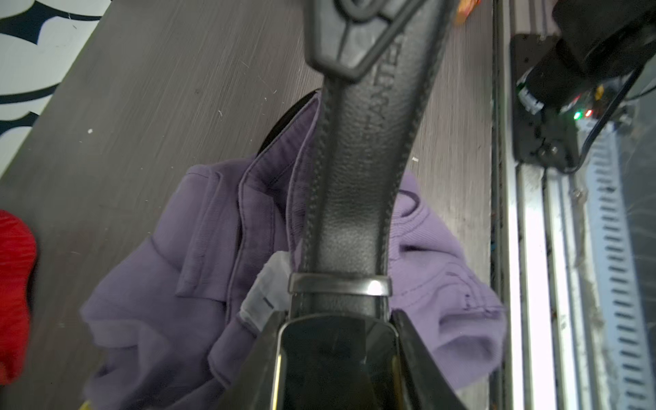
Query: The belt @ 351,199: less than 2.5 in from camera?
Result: No.
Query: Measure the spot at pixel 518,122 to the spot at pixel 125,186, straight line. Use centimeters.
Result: Around 54.7 cm, point to point.
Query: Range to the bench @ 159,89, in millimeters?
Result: That's 377 mm.
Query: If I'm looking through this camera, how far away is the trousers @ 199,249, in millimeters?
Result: 217 mm or so.
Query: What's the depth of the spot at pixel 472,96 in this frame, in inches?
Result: Depth: 13.0 in.
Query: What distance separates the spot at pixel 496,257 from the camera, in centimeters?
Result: 26.7 cm, roughly.
